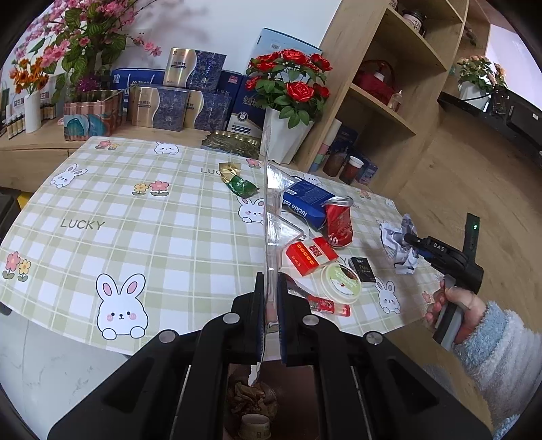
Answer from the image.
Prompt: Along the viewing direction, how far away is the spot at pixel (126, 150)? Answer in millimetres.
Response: Roughly 437 mm.

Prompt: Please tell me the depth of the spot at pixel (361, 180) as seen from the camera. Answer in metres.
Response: 0.932 m.

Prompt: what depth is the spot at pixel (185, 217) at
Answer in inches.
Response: Somewhere near 13.8 in.

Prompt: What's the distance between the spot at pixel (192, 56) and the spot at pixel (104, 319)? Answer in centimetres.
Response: Around 80.1 cm.

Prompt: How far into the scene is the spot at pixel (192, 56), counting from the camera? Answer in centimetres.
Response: Roughly 52.2 cm from the viewpoint.

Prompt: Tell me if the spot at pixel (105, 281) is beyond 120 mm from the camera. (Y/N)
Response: Y.

